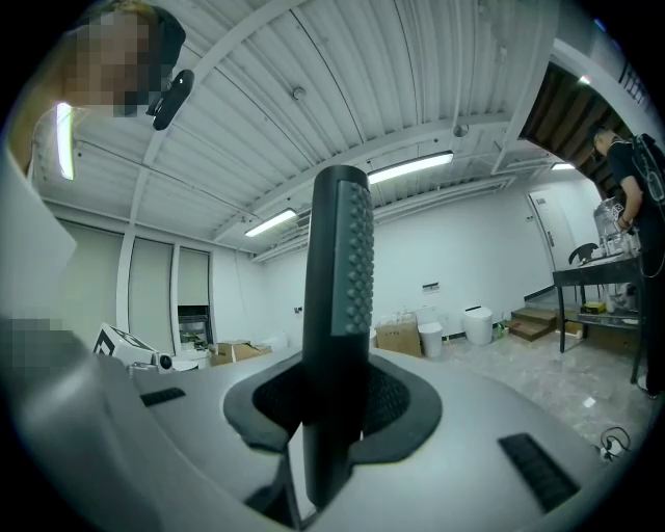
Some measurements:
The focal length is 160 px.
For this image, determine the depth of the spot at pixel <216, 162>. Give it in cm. It's about 145.7 cm away.
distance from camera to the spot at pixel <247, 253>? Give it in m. 3.952 m from the camera.
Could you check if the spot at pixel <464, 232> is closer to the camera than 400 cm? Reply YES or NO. YES
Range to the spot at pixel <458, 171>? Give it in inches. The spot at pixel <458, 171> sits about 86.0 in away.
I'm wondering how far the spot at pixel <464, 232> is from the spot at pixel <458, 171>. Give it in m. Just about 1.136 m.
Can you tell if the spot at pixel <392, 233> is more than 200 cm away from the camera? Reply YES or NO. YES
